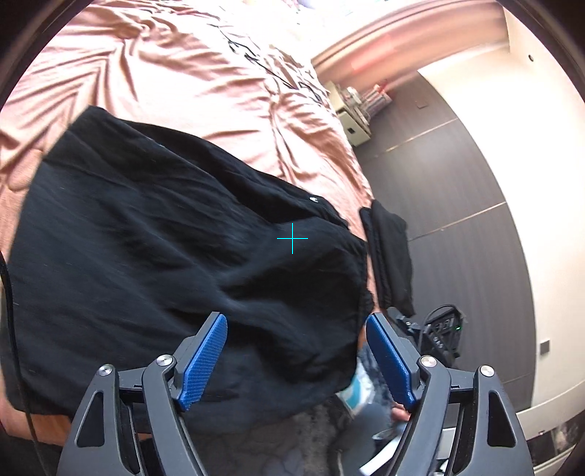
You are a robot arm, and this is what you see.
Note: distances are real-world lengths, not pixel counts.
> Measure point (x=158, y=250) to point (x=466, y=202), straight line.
60.5 inches
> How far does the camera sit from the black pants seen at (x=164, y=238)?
7.3 inches
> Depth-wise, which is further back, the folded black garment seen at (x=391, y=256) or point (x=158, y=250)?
the folded black garment seen at (x=391, y=256)
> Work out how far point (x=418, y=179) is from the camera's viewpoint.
50.6 inches
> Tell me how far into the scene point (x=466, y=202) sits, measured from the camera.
42.3 inches
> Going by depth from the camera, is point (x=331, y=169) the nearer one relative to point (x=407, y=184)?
yes
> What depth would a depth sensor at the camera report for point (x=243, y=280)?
8.9 inches
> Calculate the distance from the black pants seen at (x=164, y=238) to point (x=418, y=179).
60.6 inches
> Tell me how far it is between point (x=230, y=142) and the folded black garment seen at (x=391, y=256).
18.4 inches
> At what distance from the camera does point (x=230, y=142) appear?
12.5 inches
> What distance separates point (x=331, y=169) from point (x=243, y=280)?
18.4 inches
